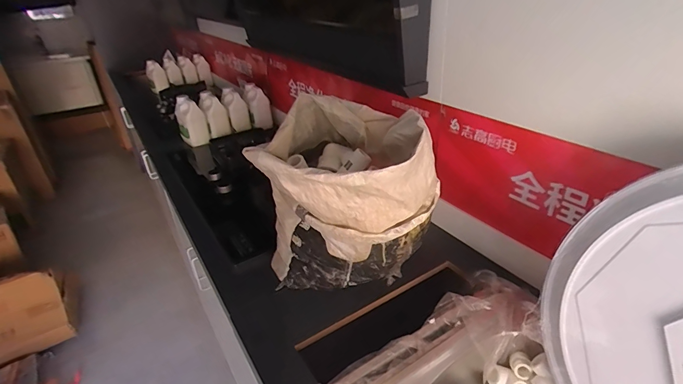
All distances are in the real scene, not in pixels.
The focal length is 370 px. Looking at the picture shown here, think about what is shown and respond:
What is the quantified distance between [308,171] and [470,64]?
43.9cm

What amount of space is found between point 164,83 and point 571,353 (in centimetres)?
228.4

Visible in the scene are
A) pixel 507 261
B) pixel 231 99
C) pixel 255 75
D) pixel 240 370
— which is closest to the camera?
pixel 507 261

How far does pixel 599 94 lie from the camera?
2.282 ft

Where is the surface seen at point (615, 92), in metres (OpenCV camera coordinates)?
(0.503, -0.182, 0.683)

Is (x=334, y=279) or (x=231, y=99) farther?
(x=231, y=99)

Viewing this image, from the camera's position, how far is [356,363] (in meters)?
0.581

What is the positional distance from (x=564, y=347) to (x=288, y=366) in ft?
1.666

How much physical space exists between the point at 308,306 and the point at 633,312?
1.762 feet

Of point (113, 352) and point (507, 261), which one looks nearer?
point (507, 261)

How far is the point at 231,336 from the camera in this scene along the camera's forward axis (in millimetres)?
1657

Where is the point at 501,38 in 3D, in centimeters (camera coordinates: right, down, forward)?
(30.4, -29.3, 70.9)

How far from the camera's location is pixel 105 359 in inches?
65.75

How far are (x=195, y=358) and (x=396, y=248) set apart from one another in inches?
55.79

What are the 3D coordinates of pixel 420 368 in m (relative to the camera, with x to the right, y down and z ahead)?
(0.121, 0.268, 0.566)

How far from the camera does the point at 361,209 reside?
0.543 m

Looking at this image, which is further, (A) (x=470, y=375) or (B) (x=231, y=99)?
(B) (x=231, y=99)

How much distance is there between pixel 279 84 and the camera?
58.22 inches

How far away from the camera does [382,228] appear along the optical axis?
55.4 cm

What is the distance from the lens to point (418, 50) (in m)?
0.720

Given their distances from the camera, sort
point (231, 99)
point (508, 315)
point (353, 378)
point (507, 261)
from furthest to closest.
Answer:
point (231, 99) > point (507, 261) > point (508, 315) > point (353, 378)

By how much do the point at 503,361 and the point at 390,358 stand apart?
21.0 centimetres

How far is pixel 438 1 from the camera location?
67.9 centimetres
